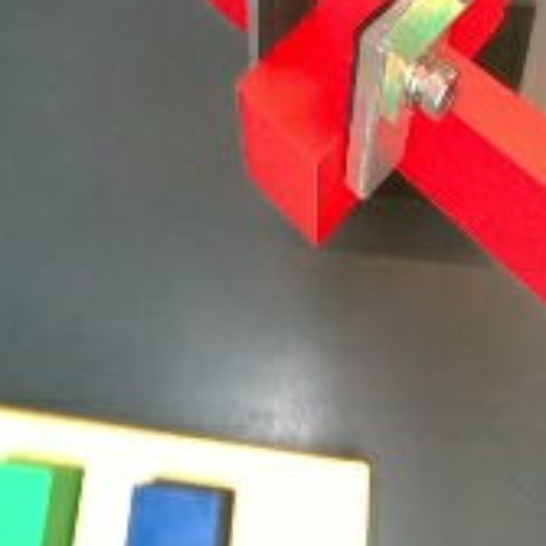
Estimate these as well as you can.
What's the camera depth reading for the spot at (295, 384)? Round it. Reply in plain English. Along the camera's viewing axis, the spot at (295, 384) is 12 in out.
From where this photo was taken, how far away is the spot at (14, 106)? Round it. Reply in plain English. The spot at (14, 106) appears at a camera distance of 14 in.
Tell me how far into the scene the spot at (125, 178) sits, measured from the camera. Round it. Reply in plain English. The spot at (125, 178) is at a depth of 13 in.
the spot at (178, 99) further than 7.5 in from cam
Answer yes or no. yes
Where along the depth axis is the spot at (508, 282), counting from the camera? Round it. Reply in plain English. The depth of the spot at (508, 282) is 12 in.
